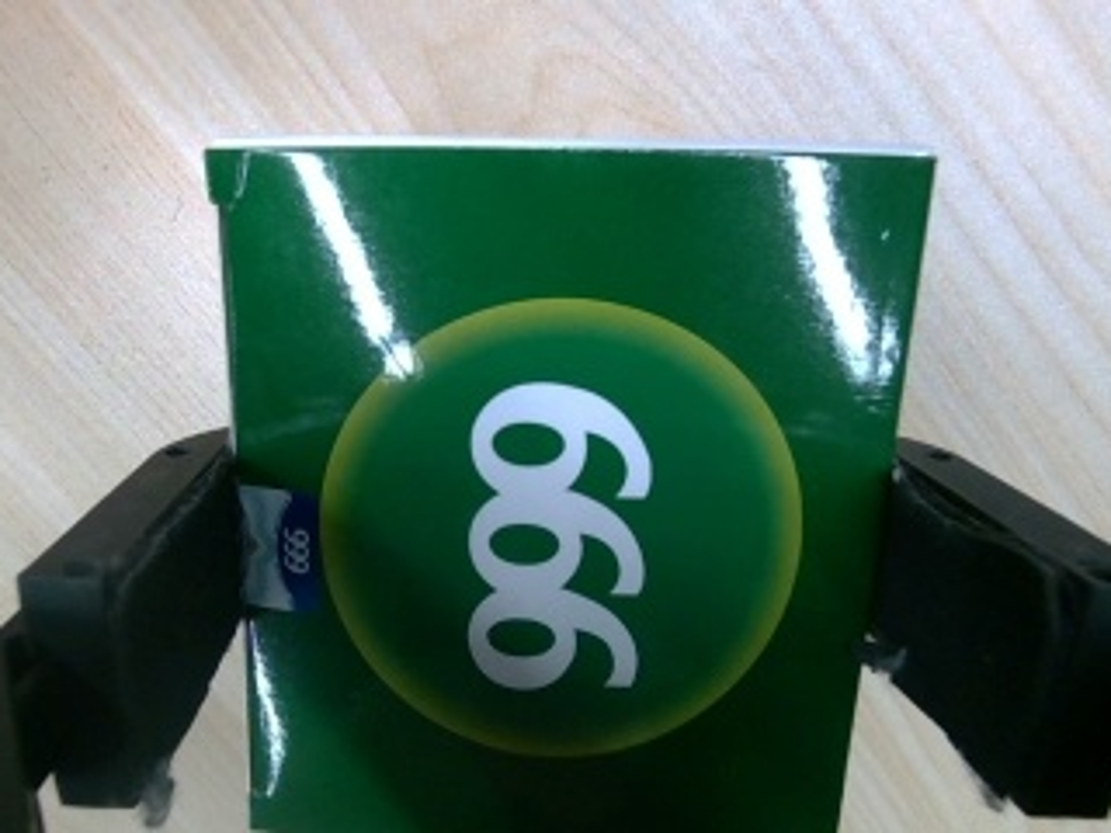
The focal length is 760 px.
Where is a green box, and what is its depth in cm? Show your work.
Location: (571, 338)
Edges: (272, 487), (883, 487)
Size in the image = 883 - 272 = 611 px
Physical size: about 6.8 cm
Distance from the camera = focal length * physical size / size in the image = 760 * 6.8 / 611 = 8.5 cm
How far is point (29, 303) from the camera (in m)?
0.163
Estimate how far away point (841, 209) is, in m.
0.076
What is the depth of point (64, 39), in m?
0.149
